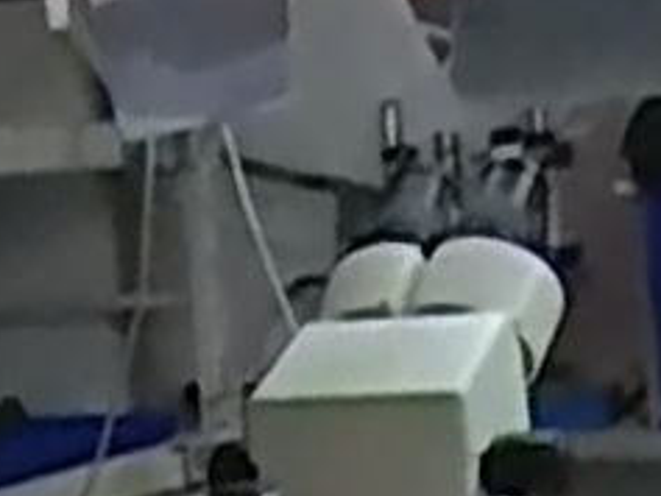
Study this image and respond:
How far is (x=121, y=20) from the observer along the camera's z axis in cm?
100.7

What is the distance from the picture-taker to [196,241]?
2.446 m

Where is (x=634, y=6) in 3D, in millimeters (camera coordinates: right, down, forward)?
(152, -121, 1019)

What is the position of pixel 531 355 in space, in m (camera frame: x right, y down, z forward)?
(0.098, 0.052, 0.989)

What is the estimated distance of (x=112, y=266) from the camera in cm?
254.2

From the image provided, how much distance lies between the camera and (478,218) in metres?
1.036

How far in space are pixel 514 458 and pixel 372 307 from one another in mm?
110

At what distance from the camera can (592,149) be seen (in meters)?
2.483

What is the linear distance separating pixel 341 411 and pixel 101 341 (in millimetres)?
1690

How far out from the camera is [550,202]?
2.437 m

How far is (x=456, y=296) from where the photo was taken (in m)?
0.988

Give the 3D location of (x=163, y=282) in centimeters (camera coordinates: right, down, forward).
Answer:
(-21.0, 4.4, 257.8)

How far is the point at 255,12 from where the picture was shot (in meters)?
0.992

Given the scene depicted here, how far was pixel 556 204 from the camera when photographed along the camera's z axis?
2.429 meters

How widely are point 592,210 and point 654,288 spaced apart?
197 mm

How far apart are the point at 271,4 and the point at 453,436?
23.2 centimetres

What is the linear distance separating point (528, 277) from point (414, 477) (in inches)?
5.38

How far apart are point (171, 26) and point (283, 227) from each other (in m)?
1.665
